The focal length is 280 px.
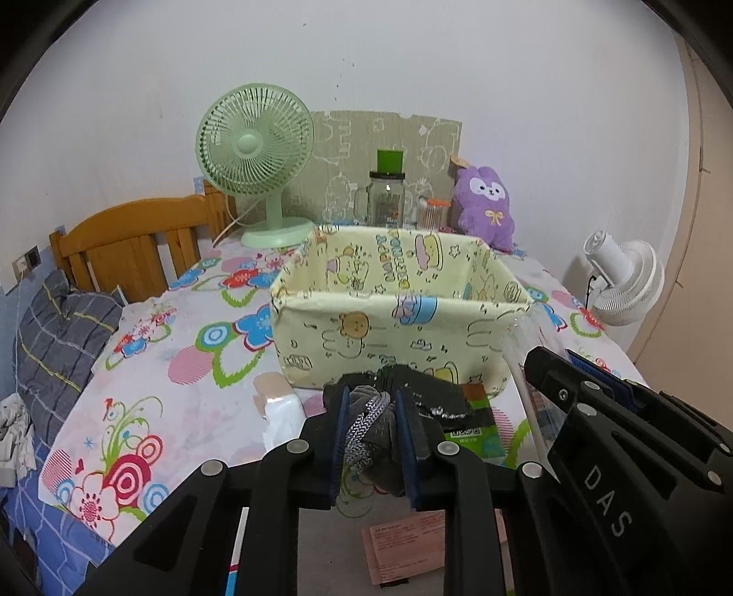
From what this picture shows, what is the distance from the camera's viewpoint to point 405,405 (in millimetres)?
103

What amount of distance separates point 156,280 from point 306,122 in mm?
687

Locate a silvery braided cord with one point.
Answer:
(363, 423)

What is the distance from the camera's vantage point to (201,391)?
0.23m

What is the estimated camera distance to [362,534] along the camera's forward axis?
5.41 inches

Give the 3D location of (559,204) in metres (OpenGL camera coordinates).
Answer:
(0.552, 0.335, -0.631)

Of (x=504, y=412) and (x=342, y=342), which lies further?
(x=504, y=412)

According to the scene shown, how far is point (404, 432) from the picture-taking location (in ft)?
0.29

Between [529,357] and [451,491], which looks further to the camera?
[529,357]

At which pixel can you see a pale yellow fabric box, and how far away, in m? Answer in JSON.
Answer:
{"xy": [393, 316], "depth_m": 0.182}

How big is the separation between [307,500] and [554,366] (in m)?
0.10

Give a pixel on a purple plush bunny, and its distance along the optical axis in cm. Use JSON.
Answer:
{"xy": [488, 201], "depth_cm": 53.3}

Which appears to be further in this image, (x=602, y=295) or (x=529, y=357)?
(x=602, y=295)

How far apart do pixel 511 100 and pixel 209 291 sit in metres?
0.79

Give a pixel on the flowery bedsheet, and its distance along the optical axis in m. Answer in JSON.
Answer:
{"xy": [174, 366], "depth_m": 0.246}

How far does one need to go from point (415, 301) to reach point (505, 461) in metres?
0.14

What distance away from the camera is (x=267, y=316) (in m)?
0.33

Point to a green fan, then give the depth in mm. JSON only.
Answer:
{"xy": [254, 151], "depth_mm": 371}

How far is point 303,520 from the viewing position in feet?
0.47

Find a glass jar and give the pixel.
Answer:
(387, 201)

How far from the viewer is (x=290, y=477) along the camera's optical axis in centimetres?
6.4

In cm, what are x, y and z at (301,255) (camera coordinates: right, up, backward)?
(-6.1, 5.8, -24.1)

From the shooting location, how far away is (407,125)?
53.8 centimetres
